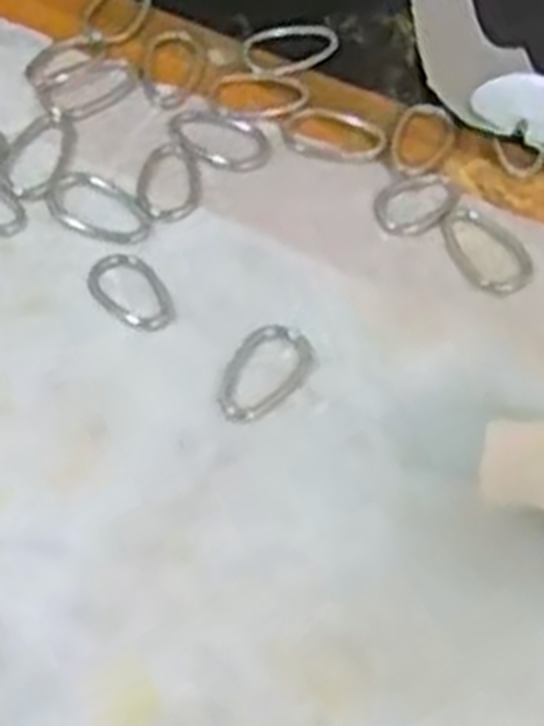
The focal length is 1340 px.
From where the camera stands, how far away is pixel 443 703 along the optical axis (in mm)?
342

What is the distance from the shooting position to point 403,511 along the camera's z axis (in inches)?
14.62

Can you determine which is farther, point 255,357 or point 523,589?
point 255,357

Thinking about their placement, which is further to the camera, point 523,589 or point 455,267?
point 455,267

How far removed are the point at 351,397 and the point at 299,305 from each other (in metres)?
0.034

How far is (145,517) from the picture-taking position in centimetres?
36.9

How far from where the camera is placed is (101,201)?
422 millimetres

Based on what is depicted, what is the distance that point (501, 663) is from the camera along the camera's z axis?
13.65 inches

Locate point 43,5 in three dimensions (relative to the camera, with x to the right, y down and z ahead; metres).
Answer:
(-0.079, -0.124, 0.466)

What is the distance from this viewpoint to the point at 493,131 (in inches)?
17.44

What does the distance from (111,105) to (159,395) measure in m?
0.113

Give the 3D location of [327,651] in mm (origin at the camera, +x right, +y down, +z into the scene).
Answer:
(14, 75, 351)

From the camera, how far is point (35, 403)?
15.16 inches

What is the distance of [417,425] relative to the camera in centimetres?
38.4

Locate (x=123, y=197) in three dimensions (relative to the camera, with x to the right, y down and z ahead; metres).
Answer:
(-0.047, -0.052, 0.423)

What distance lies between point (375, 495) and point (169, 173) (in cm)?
12.8

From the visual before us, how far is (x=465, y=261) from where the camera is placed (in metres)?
0.413

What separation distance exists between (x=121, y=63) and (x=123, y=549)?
177mm

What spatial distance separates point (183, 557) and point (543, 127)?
0.625ft

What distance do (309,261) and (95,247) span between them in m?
0.066
